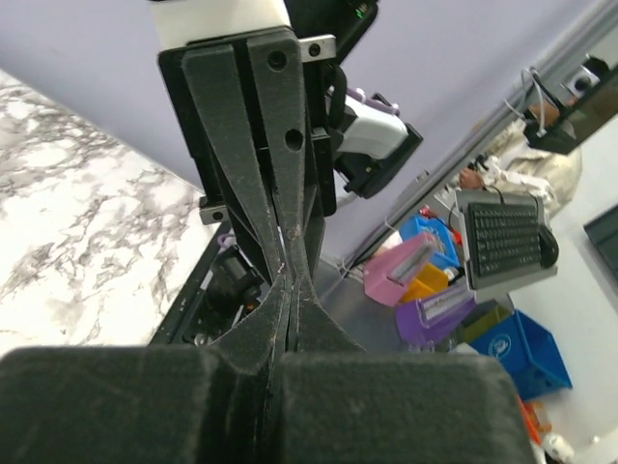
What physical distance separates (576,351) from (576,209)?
917mm

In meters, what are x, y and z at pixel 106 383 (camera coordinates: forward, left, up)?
(0.032, 0.018, -0.013)

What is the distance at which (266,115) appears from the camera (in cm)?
16.0

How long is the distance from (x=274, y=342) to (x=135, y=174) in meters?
0.791

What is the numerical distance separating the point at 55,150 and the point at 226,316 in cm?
44.8

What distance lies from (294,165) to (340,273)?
2.617ft

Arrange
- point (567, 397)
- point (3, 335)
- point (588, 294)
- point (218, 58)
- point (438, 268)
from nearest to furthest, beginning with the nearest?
point (218, 58), point (3, 335), point (438, 268), point (567, 397), point (588, 294)

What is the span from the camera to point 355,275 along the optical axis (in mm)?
972

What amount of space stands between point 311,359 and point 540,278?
945mm

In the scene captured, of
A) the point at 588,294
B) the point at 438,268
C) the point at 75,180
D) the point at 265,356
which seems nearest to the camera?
the point at 265,356

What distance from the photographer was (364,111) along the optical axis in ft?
1.290

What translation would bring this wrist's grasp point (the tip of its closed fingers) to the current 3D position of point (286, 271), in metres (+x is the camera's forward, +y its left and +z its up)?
(0.008, 0.004, 0.004)

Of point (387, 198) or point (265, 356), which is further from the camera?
point (387, 198)

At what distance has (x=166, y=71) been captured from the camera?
16.0 cm

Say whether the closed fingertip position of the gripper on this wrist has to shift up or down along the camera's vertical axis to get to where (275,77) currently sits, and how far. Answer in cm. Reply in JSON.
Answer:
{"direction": "up", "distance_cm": 8.4}

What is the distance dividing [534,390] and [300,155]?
2.419 m

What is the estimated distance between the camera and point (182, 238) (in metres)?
0.743

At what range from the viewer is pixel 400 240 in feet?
3.446

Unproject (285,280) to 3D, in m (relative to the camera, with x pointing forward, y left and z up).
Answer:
(0.139, 0.010, -0.016)

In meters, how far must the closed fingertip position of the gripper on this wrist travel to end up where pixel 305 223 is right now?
0.035

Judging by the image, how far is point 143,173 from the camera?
31.08 inches

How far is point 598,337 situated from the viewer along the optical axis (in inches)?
81.34

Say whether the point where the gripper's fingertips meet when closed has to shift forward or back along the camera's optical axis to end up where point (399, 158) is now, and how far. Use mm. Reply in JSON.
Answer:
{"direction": "forward", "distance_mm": 366}

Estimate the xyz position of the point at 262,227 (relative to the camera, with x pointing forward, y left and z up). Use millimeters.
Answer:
(159, 21, 4)

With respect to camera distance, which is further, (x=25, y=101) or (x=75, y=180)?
(x=25, y=101)

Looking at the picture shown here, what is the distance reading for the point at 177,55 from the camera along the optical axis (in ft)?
0.515
